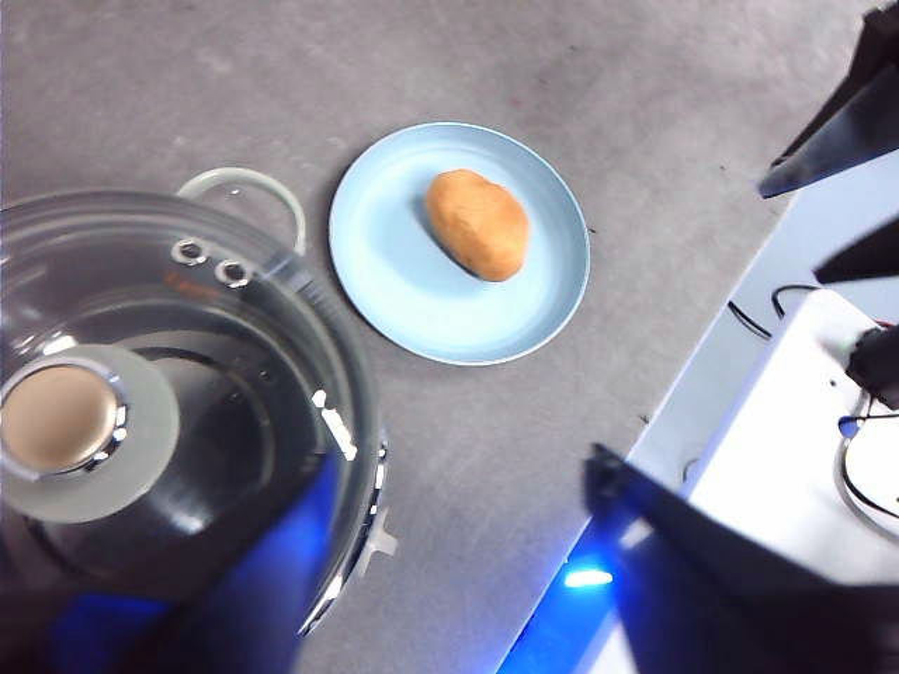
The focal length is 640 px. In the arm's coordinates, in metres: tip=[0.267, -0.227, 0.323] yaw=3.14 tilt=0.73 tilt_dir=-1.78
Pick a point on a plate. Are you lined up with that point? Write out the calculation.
Plate: pixel (409, 301)
Spot straight below the gripper: (374, 540)
Gap right in the picture ≈ 0.019 m
Gap up in the picture ≈ 0.169 m
Picture right, in the arm's axes = (cos(yaw), sin(yaw)) = (cos(3.14), sin(3.14)) = (-1.000, 0.002)
Picture up, in the arm's axes = (-sin(yaw), cos(yaw)) = (-0.002, -1.000)
Move = gap right * picture right + gap up * picture up = 0.019 * (-1.000, 0.002) + 0.169 * (-0.002, -1.000) = (-0.019, -0.169) m
New position = tip + move = (0.267, -0.227) + (-0.019, -0.169) = (0.248, -0.396) m
Length of the move = sqrt((-0.019)^2 + (-0.169)^2) = 0.170 m
Lined up (within 0.02 m)? 0.170 >= 0.02, so no
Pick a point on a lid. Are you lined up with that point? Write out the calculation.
Lid: pixel (212, 365)
Spot straight below the gripper: (374, 540)
Gap right in the picture ≈ -0.104 m
Gap up in the picture ≈ 0.098 m
Picture right, in the arm's axes = (cos(yaw), sin(yaw)) = (cos(3.14), sin(3.14)) = (-1.000, 0.002)
Picture up, in the arm's axes = (-sin(yaw), cos(yaw)) = (-0.002, -1.000)
Move = gap right * picture right + gap up * picture up = -0.104 * (-1.000, 0.002) + 0.098 * (-0.002, -1.000) = (0.104, -0.098) m
New position = tip + move = (0.267, -0.227) + (0.104, -0.098) = (0.371, -0.325) m
Length of the move = sqrt(0.104^2 + (-0.098)^2) = 0.143 m
Lined up (within 0.02 m)? 0.143 >= 0.02, so no
